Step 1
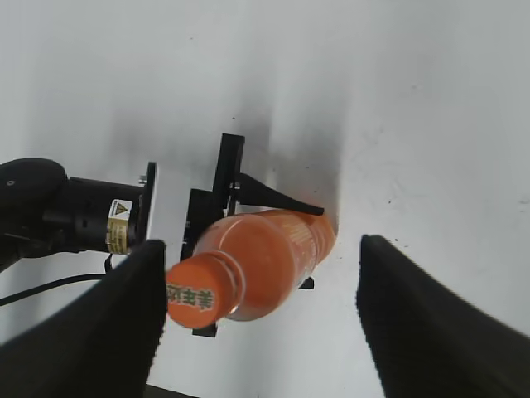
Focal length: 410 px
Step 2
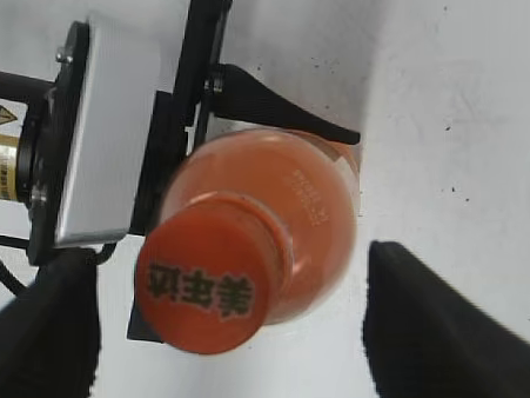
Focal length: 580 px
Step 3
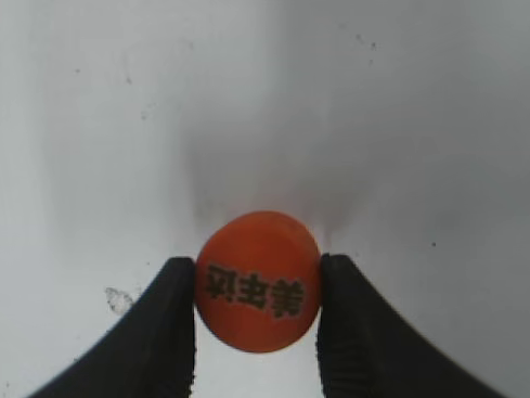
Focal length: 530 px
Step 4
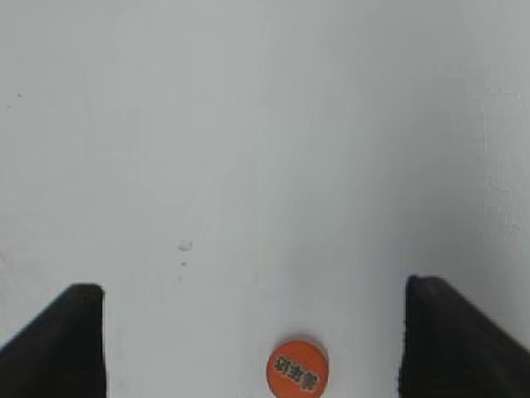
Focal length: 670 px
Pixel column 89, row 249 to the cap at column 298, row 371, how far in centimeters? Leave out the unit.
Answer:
12.6
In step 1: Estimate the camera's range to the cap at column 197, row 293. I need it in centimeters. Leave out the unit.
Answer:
16.6
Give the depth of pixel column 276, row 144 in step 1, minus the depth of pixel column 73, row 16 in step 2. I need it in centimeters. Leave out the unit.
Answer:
5.3
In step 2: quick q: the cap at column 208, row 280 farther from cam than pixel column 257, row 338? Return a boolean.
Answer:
False
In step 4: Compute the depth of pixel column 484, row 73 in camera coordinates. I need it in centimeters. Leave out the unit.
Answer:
34.2
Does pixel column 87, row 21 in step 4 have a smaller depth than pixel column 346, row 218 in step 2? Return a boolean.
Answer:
False
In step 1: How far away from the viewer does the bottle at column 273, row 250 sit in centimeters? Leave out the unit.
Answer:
20.9
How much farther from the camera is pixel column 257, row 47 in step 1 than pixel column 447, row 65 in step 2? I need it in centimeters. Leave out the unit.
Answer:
8.2
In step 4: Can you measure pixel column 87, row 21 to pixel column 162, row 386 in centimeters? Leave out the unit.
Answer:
20.8
